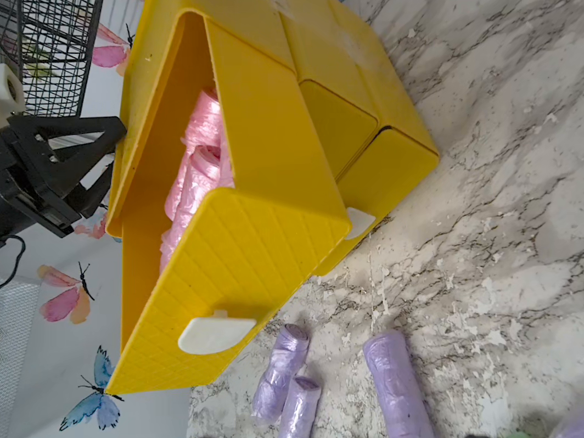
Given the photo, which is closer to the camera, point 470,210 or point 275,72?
point 275,72

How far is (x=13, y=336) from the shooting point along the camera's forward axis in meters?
0.550

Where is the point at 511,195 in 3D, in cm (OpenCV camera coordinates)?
(16.3, -1.6, 25.8)

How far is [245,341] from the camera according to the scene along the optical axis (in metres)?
0.234

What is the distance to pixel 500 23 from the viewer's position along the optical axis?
0.302 metres

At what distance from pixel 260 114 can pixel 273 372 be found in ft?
1.052

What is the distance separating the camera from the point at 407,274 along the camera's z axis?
325 millimetres

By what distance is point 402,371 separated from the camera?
0.279m

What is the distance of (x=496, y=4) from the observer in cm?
31.0

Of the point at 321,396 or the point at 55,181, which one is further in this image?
the point at 321,396

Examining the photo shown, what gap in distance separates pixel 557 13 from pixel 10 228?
0.457 m

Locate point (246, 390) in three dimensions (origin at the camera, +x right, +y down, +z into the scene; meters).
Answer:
(-0.064, 0.237, 0.536)

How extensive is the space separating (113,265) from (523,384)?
775 mm

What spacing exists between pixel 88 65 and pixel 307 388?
17.65 inches

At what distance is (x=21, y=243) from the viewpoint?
28.89 inches

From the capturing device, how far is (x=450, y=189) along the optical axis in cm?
30.6

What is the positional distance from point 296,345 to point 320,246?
0.265m

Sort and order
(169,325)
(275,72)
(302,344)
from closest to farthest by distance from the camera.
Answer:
(169,325)
(275,72)
(302,344)

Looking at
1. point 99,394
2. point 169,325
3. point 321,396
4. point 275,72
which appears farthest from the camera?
point 99,394

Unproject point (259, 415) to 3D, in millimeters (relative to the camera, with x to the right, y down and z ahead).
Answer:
(-36, 219, 429)

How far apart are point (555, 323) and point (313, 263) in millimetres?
162

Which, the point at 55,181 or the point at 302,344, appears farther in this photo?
the point at 302,344

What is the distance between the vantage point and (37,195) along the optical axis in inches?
12.90
